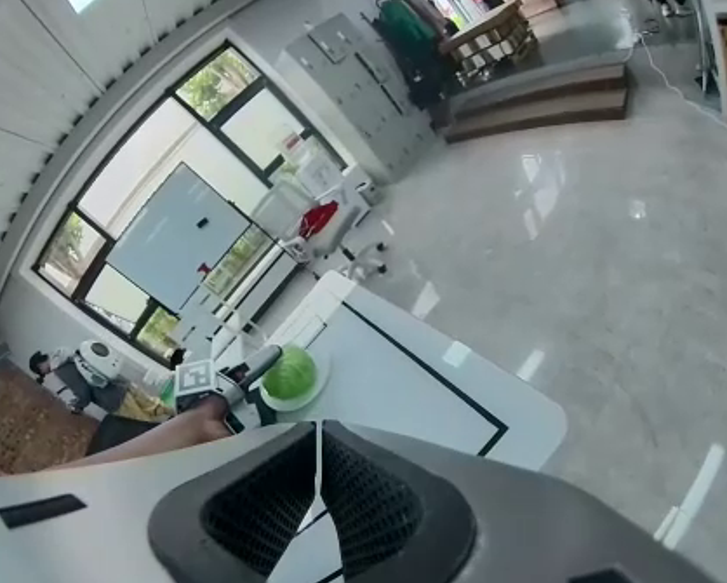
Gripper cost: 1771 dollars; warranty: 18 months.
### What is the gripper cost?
The gripper cost is 1771 dollars.

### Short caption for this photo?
Gripper view of a bright workspace

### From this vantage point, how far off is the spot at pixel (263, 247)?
2.95m

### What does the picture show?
A tilted wide-angle view from a gripper shows a white table with a round green item on a white plate, held near another hand-held device, in a bright room with windows, lockers and a shiny grey floor.

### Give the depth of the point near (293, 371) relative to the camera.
0.42m

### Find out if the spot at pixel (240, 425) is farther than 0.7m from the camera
no

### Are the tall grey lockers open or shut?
The locker doors look shut.

